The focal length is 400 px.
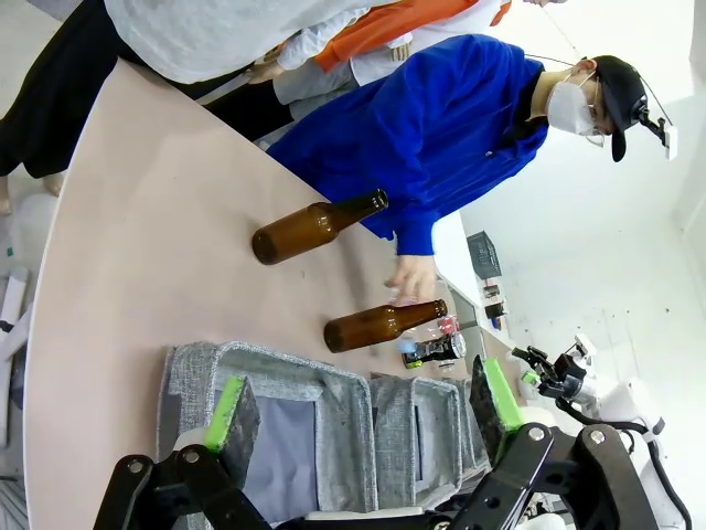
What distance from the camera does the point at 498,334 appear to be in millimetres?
2272

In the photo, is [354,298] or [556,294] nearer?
[354,298]

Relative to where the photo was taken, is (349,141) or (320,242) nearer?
(320,242)

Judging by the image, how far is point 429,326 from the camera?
3.404 ft

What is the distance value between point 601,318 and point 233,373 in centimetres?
354.1

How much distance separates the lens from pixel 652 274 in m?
2.858

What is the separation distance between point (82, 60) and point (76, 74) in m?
0.031

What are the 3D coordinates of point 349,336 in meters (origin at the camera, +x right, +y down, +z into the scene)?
(-0.007, 0.099, 0.600)

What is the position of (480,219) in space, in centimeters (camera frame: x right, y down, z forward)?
(100.4, -41.2, 303.9)

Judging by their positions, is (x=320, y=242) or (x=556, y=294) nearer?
(x=320, y=242)

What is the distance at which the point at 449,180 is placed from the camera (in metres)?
0.810

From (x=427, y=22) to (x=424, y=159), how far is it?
0.633 m

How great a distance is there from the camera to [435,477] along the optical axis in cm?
74.3

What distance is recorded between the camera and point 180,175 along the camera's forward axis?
0.447 m

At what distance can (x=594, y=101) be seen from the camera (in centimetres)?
60.4

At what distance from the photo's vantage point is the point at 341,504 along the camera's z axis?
0.482 m

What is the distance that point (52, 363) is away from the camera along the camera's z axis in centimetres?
25.6

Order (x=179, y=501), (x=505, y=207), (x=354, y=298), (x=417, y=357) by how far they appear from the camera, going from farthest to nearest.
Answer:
(x=505, y=207), (x=417, y=357), (x=354, y=298), (x=179, y=501)

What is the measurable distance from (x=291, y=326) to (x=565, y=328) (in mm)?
3375

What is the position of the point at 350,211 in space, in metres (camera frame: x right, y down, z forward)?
(-0.005, -0.075, 0.498)

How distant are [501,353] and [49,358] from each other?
2.236 m

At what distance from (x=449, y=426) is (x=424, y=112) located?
62.3 centimetres

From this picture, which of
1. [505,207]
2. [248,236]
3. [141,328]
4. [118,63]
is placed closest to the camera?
[141,328]
